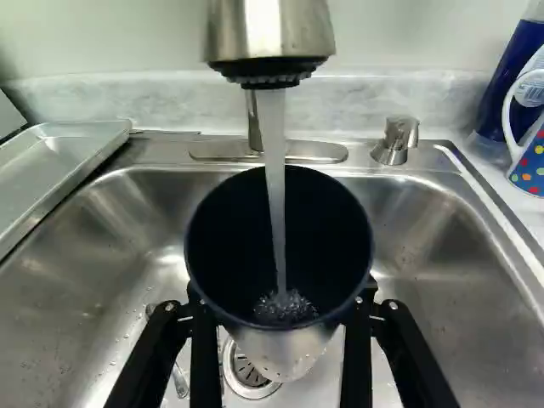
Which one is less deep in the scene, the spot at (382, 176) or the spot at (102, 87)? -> spot at (382, 176)
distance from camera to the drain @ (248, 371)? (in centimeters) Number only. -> 31.1
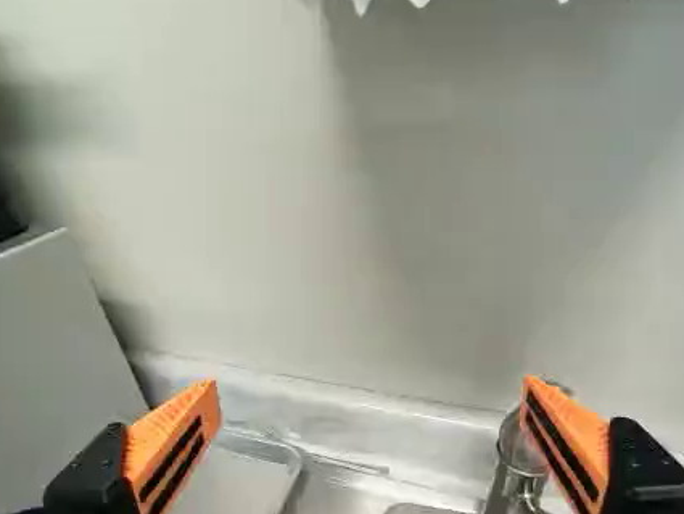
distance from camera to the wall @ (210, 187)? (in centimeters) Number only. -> 43.2
